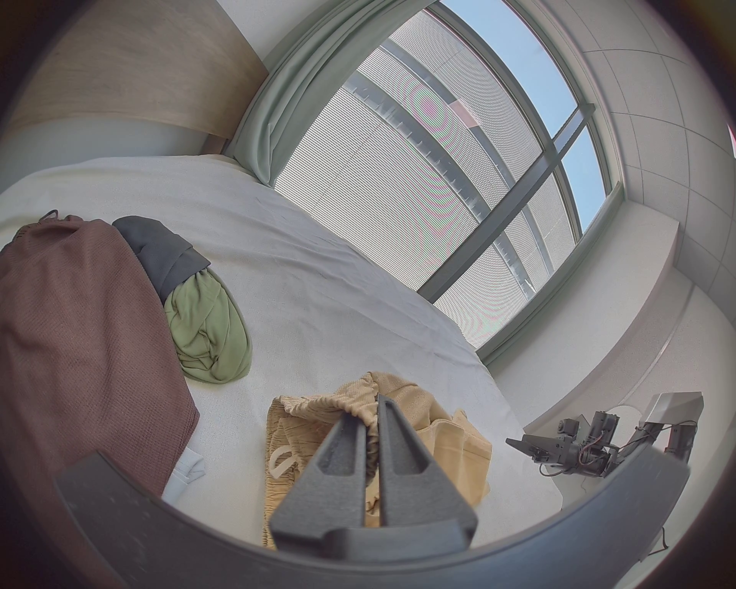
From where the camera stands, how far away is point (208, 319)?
18.4cm

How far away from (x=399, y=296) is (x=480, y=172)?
42.64 inches

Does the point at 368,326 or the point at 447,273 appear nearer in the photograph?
the point at 368,326

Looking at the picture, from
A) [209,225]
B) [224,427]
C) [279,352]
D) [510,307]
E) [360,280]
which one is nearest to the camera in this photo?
[224,427]

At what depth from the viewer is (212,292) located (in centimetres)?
20.9

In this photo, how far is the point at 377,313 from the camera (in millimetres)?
613

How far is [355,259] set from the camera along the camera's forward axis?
92.3cm

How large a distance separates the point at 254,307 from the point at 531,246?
1988 mm

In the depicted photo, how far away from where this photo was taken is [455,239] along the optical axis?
1.396m

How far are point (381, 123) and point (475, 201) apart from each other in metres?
0.840

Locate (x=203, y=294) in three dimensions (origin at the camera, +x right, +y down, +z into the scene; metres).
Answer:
(-0.195, 0.000, 0.194)

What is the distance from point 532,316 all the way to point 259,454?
223.5 cm

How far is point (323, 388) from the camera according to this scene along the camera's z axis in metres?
0.270

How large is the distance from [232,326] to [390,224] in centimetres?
118.4

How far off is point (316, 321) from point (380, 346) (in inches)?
6.92

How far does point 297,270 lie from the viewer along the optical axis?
0.466m

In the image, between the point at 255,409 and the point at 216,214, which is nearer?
the point at 255,409

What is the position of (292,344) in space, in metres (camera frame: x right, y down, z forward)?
(-0.118, 0.078, 0.296)

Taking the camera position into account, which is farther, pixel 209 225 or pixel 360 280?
pixel 360 280

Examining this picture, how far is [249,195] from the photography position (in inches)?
23.63

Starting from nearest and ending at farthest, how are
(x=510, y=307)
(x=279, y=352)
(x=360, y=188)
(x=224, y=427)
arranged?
(x=224, y=427)
(x=279, y=352)
(x=360, y=188)
(x=510, y=307)

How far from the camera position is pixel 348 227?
1.196 metres

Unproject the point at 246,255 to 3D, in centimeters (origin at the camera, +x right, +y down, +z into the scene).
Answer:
(-24.5, -7.9, 35.9)
